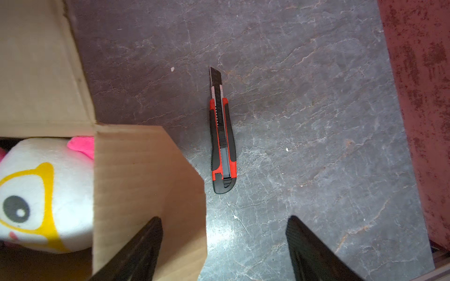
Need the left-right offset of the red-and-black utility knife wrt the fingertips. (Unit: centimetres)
right 0.4
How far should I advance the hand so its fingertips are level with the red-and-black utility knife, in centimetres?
15.6
